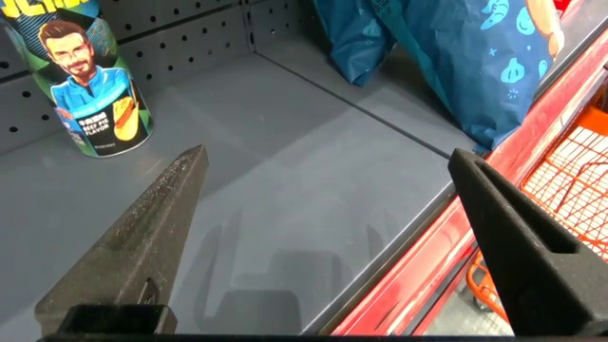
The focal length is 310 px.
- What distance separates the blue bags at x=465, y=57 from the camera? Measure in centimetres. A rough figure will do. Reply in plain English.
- Around 27 cm.
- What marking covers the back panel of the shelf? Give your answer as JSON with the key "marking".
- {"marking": "small round holes"}
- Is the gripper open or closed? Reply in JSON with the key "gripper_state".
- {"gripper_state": "open"}
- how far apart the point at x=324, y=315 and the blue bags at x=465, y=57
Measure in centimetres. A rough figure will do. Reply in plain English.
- ~24 cm
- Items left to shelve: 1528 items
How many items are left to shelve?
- 1528 items
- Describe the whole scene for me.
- Two dark gripper jaws reach over a grey store shelf with a red front edge. A cylindrical container with a picture of a bearded man stands at the upper left, and blue packaging sits at the upper right. Part of an orange-red shopping cart shows beyond the shelf on the right.
